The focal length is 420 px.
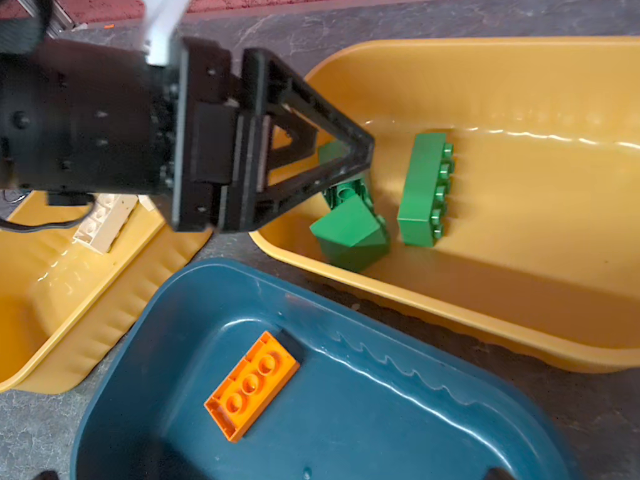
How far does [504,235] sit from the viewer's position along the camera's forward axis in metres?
0.283

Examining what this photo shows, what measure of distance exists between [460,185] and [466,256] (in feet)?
0.167

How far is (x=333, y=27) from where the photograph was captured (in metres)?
0.438

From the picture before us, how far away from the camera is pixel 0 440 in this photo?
33.0 centimetres

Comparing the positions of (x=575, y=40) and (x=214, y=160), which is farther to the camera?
(x=575, y=40)

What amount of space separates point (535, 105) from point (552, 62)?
30 millimetres

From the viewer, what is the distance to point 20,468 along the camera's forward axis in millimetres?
312

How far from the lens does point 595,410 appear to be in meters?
0.231

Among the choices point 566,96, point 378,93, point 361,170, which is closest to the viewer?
point 361,170

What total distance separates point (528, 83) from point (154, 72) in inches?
8.94

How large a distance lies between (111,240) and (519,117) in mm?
351

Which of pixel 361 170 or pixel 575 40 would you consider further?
pixel 575 40

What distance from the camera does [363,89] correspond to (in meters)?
0.333

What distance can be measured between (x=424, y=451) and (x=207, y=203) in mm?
177

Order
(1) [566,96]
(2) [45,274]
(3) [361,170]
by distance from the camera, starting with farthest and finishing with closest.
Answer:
(2) [45,274], (1) [566,96], (3) [361,170]

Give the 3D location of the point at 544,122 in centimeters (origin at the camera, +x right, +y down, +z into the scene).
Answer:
(14.0, -6.9, 29.8)

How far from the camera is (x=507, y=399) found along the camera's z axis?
18.6 centimetres

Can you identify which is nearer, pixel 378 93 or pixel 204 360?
pixel 204 360

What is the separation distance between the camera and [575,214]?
276 millimetres

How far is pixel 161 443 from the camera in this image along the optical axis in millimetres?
279

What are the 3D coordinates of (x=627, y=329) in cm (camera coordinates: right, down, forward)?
(15.6, 4.4, 24.0)

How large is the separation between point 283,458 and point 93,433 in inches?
4.70

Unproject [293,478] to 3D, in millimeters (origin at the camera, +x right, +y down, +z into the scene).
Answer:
(-18, 136, 250)
